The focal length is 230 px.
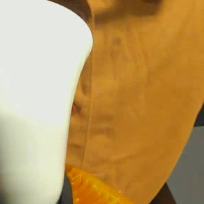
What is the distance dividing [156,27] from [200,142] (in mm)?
321

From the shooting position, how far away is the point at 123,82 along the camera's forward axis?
0.23 metres

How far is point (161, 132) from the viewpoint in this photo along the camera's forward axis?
0.893 feet

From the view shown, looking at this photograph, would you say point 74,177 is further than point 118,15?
No

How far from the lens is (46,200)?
0.10 meters

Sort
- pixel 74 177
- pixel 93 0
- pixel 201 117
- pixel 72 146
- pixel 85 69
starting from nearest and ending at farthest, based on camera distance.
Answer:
pixel 74 177, pixel 93 0, pixel 85 69, pixel 72 146, pixel 201 117

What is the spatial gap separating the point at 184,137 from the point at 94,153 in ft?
0.40

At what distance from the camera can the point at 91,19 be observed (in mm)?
187

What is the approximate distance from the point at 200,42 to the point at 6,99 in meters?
0.24

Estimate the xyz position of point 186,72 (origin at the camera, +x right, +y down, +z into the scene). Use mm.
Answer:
(101, -35, 255)

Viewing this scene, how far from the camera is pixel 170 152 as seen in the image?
289 millimetres

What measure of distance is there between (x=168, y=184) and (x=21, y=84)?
32.2cm

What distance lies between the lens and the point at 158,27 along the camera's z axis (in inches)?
8.79

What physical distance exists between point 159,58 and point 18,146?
188 millimetres

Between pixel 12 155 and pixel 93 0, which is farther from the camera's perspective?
pixel 93 0

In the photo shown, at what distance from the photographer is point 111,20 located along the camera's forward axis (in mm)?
202

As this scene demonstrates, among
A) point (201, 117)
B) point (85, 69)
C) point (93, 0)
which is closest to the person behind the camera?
point (93, 0)

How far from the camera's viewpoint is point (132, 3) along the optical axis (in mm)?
202

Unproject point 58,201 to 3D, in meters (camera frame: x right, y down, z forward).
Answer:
(-0.018, 0.060, 0.107)

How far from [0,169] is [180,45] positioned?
0.742ft

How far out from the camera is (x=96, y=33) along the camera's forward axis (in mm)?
202

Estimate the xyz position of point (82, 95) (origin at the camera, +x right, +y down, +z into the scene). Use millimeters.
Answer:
(-19, -7, 220)

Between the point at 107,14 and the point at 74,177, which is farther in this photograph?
the point at 107,14
